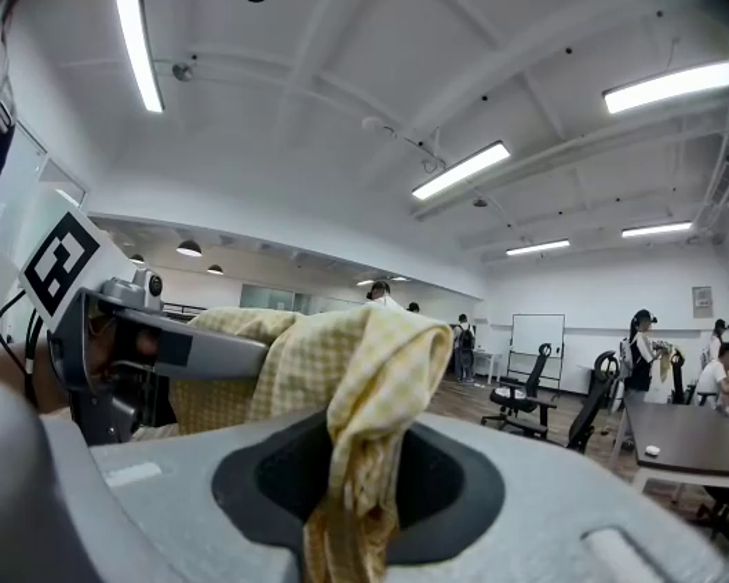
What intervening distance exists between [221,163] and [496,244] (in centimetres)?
596.6

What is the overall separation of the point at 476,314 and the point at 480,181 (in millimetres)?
4188

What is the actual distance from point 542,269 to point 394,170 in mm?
4347

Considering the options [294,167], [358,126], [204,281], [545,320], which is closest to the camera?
[358,126]

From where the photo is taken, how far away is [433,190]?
2539 millimetres

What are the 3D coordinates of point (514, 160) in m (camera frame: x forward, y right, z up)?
(2.563, 2.306, 2.043)

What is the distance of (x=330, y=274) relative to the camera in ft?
25.003

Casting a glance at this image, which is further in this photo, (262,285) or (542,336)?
(262,285)

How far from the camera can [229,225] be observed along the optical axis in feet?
8.917

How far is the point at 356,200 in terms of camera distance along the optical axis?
12.611 ft

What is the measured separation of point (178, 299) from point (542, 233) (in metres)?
10.801

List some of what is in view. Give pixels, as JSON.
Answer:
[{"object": "cloth", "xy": [360, 364]}]

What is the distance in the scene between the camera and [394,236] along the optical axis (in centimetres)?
429.5

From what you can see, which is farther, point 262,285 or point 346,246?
point 262,285

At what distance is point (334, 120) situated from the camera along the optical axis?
254.1 cm

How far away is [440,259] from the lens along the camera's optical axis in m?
4.987

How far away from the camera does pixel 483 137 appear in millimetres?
2394

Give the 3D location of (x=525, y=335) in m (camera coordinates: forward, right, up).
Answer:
(4.415, 4.037, -1.037)
